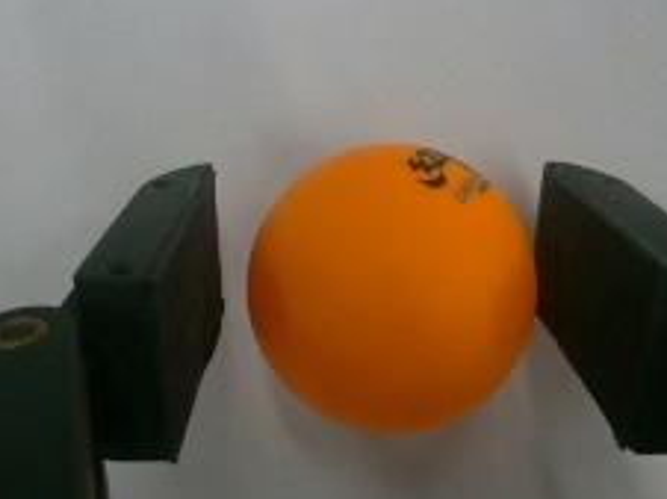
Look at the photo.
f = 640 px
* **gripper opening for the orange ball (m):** 0.037
